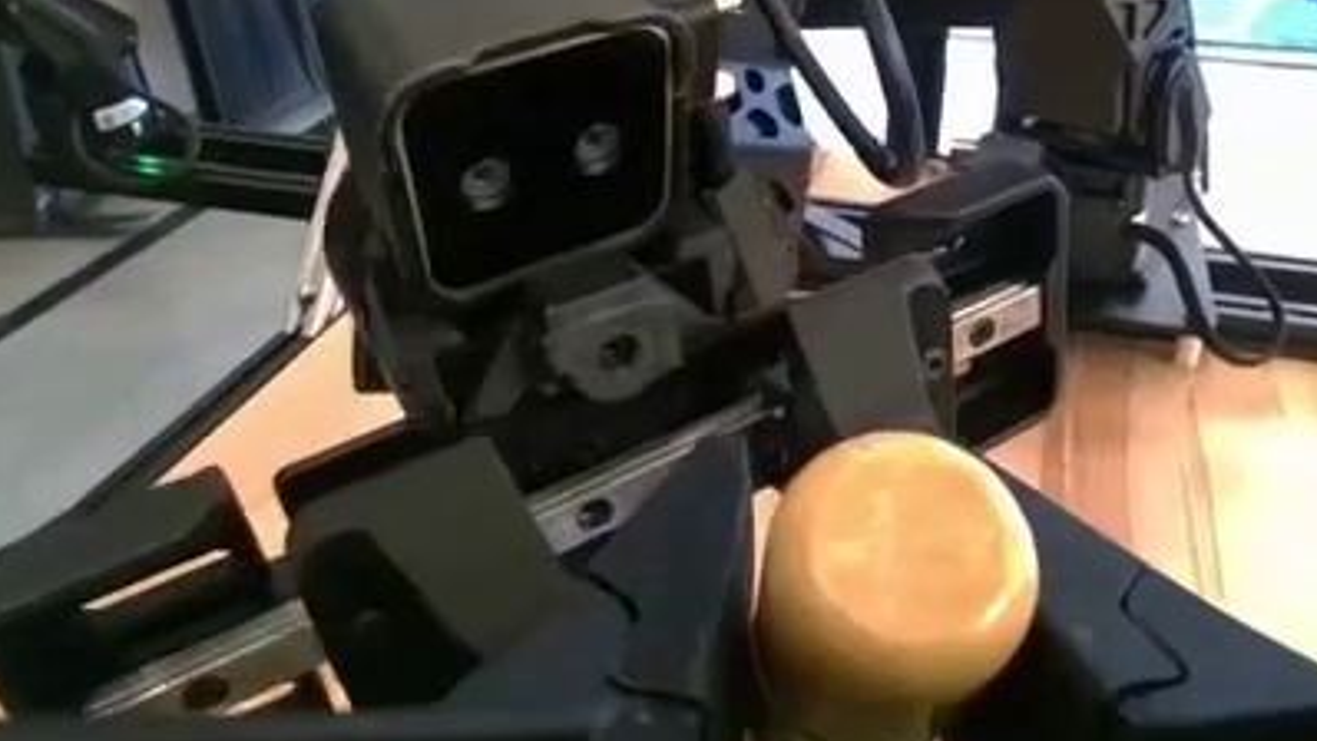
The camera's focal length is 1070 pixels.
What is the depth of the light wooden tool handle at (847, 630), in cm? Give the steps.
Real span ≈ 1.6 cm
Edges: (762, 553), (941, 715)
Apparent span = √((941 − 762)² + (715 − 553)²) = 241 px
Distance = focal length × real span / apparent span = 1070 × 1.6 / 241 = 7.1 cm
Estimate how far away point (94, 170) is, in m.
0.668
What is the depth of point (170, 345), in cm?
208.9
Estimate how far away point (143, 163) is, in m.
0.675
